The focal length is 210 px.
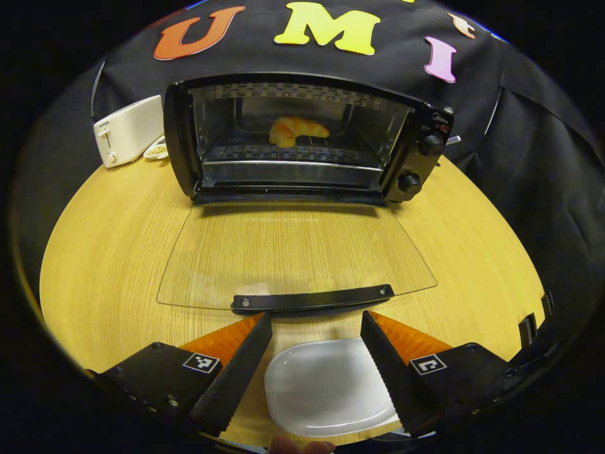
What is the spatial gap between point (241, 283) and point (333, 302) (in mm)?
88

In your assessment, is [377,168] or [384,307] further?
[377,168]

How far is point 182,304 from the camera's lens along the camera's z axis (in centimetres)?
15.4

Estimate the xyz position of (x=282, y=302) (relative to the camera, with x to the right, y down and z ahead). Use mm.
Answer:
(-18, 72, 157)

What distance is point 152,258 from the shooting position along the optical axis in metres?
0.182

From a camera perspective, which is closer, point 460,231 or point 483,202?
point 460,231

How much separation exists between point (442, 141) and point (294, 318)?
26.3 centimetres

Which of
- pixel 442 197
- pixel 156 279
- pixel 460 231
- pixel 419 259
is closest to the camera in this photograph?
pixel 156 279

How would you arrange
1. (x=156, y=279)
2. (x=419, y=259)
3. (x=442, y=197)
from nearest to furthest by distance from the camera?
(x=156, y=279) → (x=419, y=259) → (x=442, y=197)

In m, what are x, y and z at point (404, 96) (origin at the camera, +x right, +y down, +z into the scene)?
(0.103, -0.160, 0.150)

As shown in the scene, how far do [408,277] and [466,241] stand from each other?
0.528 ft

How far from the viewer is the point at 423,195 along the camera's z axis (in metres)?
0.317

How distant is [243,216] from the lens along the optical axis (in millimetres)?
240

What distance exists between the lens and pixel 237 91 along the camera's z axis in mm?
151

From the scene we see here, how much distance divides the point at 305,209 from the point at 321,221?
0.030 meters

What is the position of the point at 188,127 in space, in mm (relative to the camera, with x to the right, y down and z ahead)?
(-121, -117, 160)

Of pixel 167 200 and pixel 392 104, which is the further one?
pixel 167 200

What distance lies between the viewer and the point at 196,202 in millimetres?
218

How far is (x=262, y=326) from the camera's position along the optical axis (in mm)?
124

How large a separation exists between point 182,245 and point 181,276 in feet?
0.143

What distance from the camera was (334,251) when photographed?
21.6 cm

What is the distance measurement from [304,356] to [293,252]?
119 mm

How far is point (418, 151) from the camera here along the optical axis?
0.195 m
